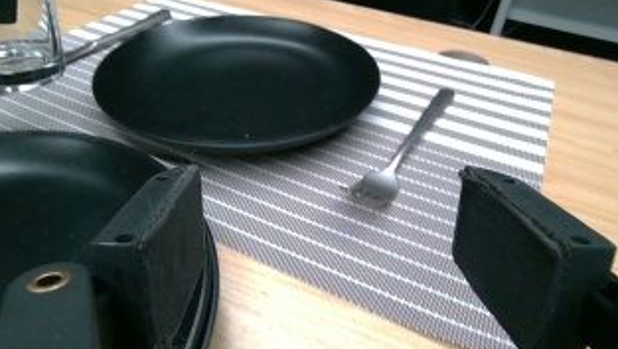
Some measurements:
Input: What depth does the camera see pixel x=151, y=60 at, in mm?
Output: Around 354mm
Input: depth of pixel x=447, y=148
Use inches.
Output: Around 11.9in
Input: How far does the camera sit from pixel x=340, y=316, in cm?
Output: Around 19.7cm
